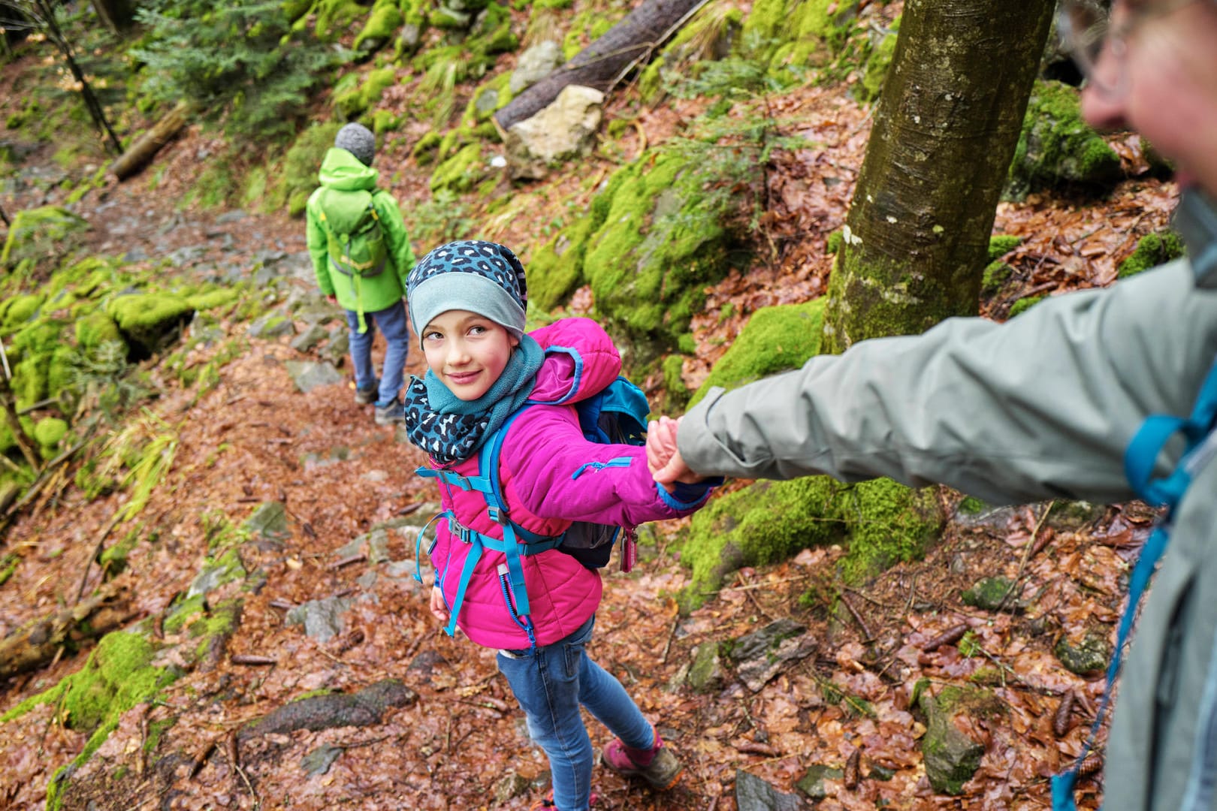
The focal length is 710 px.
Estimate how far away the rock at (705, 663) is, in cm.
382.8
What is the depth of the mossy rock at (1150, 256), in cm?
379.1
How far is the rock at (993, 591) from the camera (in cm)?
337.1
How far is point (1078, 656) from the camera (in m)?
2.98
